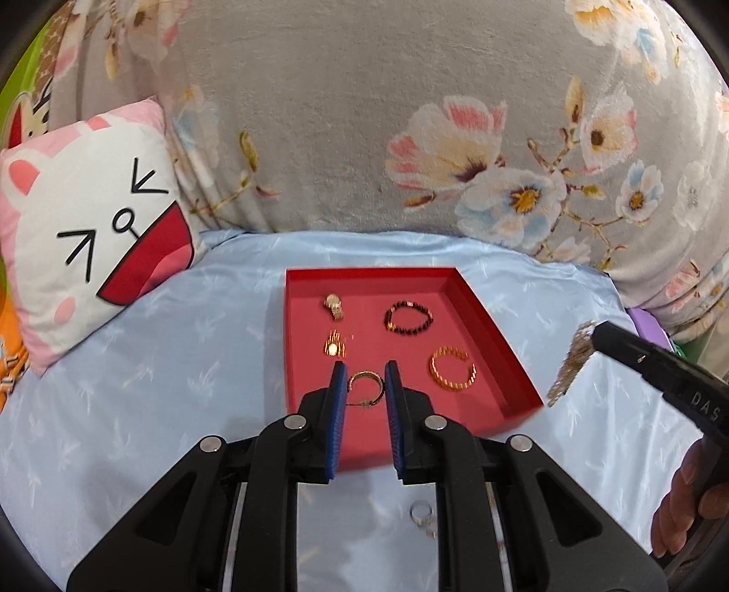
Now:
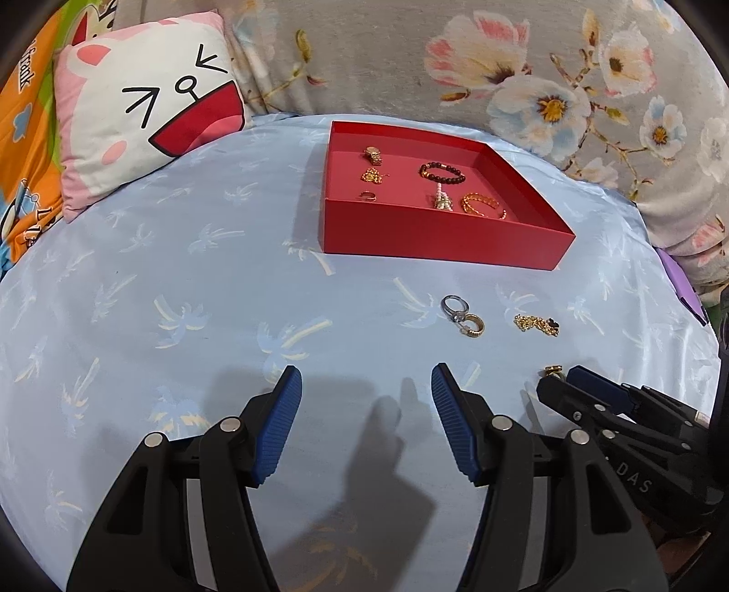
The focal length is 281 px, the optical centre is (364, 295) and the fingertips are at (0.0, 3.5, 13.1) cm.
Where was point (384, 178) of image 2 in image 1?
[348, 345]
